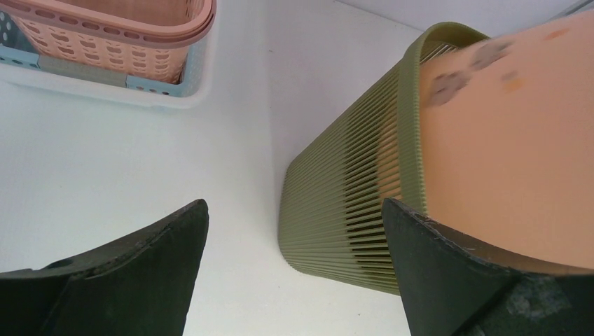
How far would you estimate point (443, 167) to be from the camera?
21.6cm

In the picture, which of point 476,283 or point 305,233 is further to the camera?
point 305,233

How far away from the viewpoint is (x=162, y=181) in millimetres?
409

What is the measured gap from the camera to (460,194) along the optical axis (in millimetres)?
207

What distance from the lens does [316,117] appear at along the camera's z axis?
547 mm

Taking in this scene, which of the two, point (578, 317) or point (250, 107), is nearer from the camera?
point (578, 317)

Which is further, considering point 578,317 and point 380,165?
point 380,165

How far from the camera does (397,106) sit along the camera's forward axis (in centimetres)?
22.5

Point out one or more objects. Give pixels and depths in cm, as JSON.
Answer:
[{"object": "pale blue-and-white plastic tray", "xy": [151, 94], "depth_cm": 33.1}]

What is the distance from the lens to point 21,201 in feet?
1.118

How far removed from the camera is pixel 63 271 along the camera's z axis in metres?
0.062

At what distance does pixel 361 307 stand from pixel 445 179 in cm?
34.4

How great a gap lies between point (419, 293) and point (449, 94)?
0.586 ft

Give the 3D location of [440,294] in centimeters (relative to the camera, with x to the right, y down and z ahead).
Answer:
(4.2, 3.7, 8.9)

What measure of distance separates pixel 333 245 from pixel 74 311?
25.6 centimetres

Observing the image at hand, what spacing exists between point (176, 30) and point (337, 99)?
1.164 feet

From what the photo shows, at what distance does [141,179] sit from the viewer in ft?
1.309

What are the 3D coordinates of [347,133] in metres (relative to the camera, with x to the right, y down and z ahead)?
(0.048, -0.035, 0.298)
